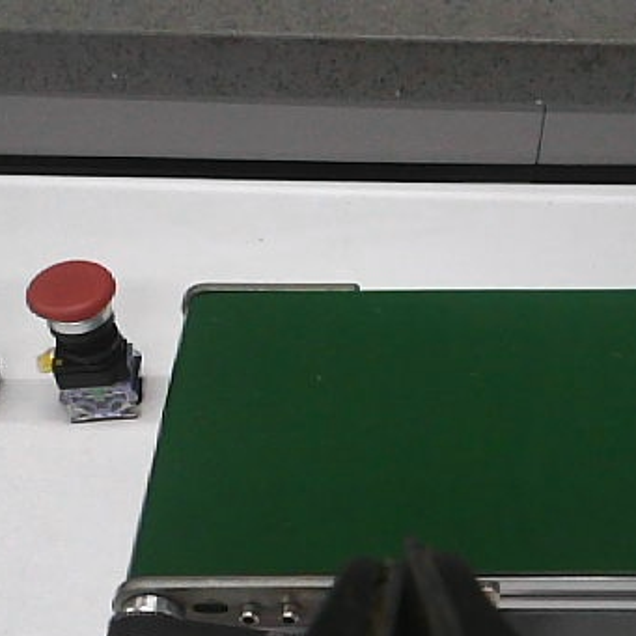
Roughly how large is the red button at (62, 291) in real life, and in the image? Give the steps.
Physical size ≈ 3.8 cm
Opposite edges: (27, 291), (114, 291)
Apparent size = 114 - 27 = 87 px
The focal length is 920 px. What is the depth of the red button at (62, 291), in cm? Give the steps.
Distance from the camera = focal length × physical size / apparent size = 920 × 3.8 / 87 = 40.2 cm
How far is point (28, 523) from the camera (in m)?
0.41
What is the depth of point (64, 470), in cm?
43.5
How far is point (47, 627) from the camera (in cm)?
38.0
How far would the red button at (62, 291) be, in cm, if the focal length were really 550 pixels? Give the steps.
Distance from the camera = focal length × physical size / apparent size = 550 × 3.8 / 87 = 24.0 cm
